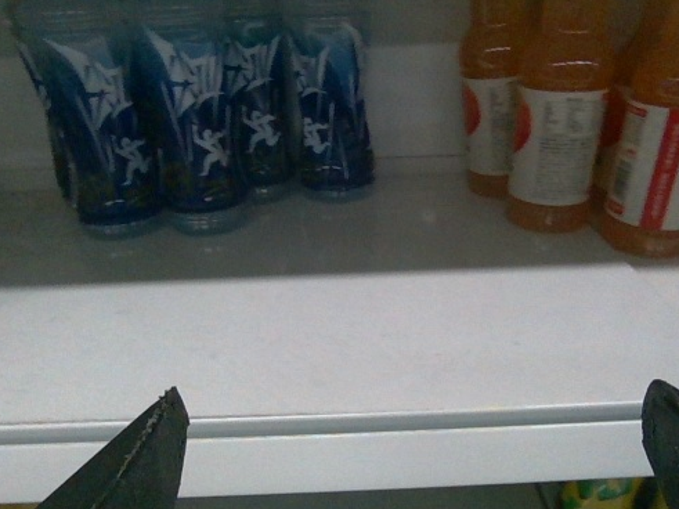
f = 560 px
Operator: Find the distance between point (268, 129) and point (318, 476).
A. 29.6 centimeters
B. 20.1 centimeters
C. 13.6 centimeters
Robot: A.
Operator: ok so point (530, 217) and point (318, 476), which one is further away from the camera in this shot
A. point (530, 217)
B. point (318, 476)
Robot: A.
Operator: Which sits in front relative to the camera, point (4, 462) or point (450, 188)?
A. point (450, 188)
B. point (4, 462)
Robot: B.
